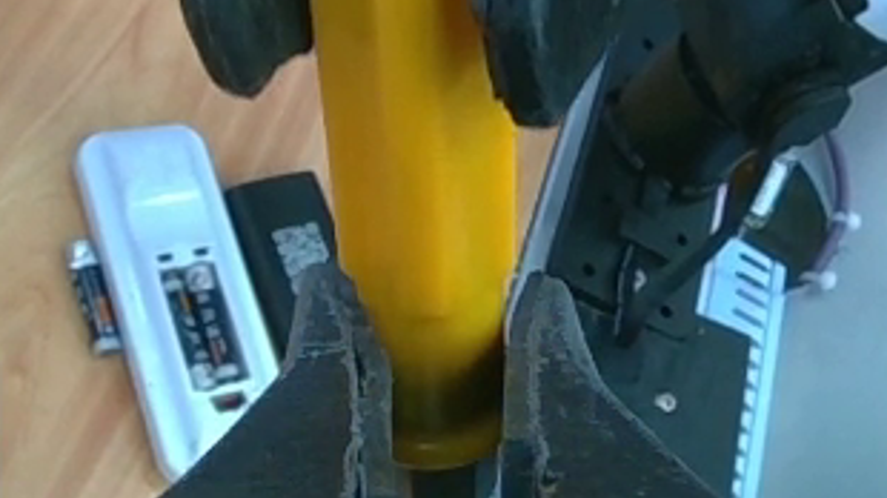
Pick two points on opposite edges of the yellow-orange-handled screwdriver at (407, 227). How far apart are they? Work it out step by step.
Real span ~ 1.7 cm
Endpoints: (338, 233), (515, 219)
Span in pixels = sqrt((515 - 338)**2 + (233 - 219)**2) = 178 px
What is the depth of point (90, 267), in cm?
43.6
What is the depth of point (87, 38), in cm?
48.9
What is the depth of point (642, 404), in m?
0.51
